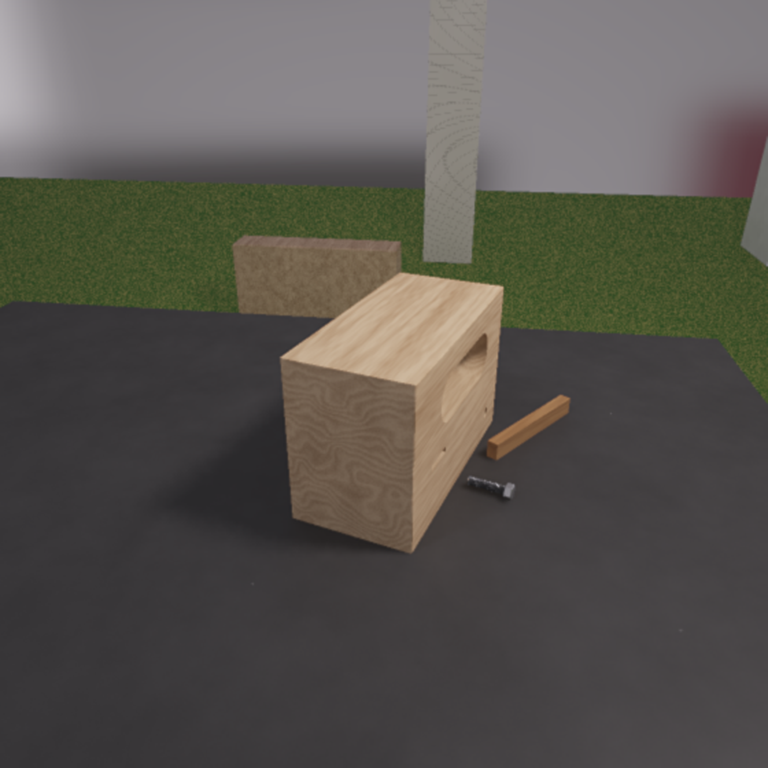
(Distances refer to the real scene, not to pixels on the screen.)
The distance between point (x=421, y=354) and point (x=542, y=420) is 17.1 cm.
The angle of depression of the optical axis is 27°.
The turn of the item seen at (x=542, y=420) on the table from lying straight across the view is 45°.
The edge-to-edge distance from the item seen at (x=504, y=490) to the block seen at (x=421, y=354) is 0.9 cm.
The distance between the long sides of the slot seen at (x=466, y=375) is 3.3 cm.
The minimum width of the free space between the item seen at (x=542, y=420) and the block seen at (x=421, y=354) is 1.0 cm.
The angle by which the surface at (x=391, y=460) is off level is 90°.
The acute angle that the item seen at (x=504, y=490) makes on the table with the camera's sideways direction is 27°.
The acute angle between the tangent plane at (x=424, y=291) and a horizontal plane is 0°.
